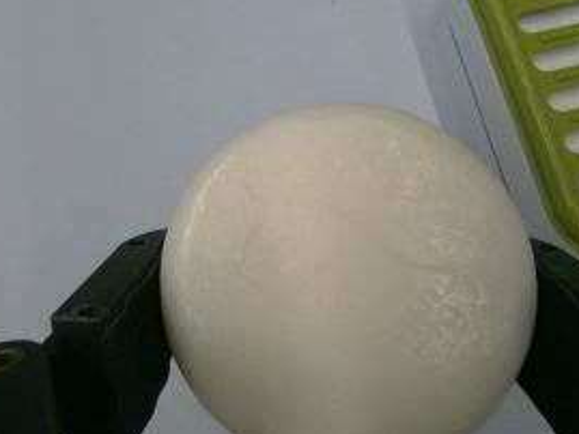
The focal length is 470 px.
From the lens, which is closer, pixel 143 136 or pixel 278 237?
pixel 278 237

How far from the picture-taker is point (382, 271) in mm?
71

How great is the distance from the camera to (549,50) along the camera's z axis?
0.602 feet

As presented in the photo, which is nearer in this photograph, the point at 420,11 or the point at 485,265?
the point at 485,265

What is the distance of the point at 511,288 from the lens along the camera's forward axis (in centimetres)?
7.3

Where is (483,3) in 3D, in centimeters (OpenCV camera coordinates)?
(6.7, -7.4, 16.1)

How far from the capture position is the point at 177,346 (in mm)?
76

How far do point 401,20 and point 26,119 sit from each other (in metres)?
0.163

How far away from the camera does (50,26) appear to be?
206 millimetres

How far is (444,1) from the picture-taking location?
0.201m

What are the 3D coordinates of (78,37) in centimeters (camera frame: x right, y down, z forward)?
(-9.2, -7.9, 20.4)

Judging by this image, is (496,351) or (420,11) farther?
(420,11)

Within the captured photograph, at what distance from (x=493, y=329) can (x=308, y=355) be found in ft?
0.093

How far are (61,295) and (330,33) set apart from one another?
152mm

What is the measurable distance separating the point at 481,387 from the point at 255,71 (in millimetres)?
159

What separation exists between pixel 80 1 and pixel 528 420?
246 mm

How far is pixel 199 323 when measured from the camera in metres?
0.073

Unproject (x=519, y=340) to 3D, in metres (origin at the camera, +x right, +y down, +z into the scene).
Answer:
(0.036, 0.020, 0.074)

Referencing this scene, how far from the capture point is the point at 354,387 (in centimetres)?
6.8

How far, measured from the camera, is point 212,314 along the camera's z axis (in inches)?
2.86

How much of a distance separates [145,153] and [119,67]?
0.042 metres
